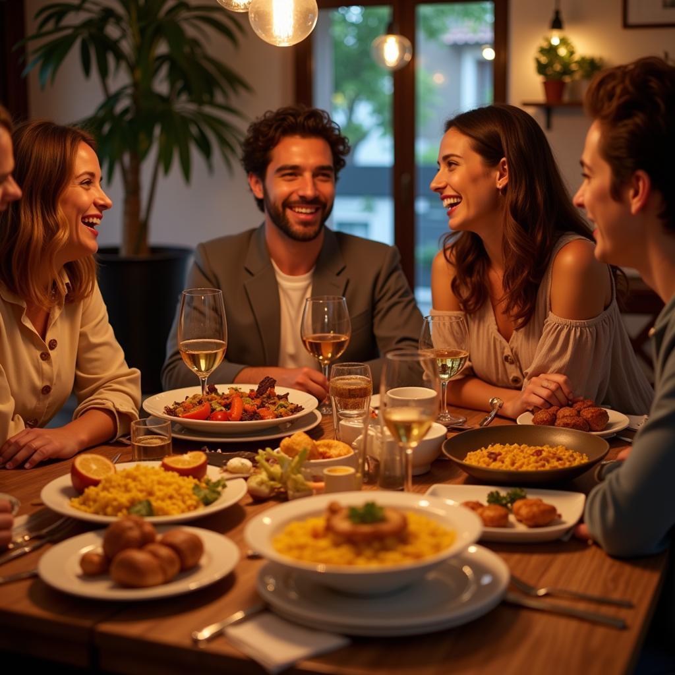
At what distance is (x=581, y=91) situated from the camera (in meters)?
5.55

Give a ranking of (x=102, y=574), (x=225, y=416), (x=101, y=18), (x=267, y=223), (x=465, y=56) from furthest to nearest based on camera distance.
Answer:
(x=465, y=56)
(x=101, y=18)
(x=267, y=223)
(x=225, y=416)
(x=102, y=574)

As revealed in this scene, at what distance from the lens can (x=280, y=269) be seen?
3.13 m

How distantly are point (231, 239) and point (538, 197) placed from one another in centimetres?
112

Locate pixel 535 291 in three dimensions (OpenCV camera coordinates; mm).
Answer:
(536, -126, 2473)

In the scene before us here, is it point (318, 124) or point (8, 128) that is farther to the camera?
point (318, 124)

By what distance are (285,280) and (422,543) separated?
6.56 ft

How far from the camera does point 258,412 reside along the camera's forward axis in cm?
199

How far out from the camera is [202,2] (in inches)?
239

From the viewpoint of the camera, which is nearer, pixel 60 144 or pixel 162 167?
pixel 60 144

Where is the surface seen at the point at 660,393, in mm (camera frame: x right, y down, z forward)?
(478, 83, 1354)

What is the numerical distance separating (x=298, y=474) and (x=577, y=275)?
109 centimetres

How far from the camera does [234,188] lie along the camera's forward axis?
620 cm

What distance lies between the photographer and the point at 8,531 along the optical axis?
1.39m

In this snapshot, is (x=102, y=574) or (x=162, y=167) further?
(x=162, y=167)

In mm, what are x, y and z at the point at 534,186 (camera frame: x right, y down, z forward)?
(537, -411, 2494)

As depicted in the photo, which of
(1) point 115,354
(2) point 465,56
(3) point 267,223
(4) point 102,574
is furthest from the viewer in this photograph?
(2) point 465,56

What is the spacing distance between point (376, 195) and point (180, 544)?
17.2ft

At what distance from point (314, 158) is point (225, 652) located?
2.24 meters

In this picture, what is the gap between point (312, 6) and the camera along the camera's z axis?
7.21ft

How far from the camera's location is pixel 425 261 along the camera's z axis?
20.6ft

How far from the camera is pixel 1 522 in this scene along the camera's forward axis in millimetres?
1378

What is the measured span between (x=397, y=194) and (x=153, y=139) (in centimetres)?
184
